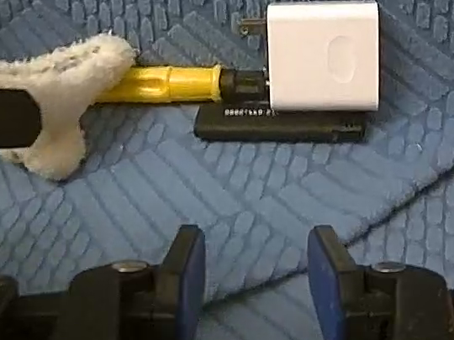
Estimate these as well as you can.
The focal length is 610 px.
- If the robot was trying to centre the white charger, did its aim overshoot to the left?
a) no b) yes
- b
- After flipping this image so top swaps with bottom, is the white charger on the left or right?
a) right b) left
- a
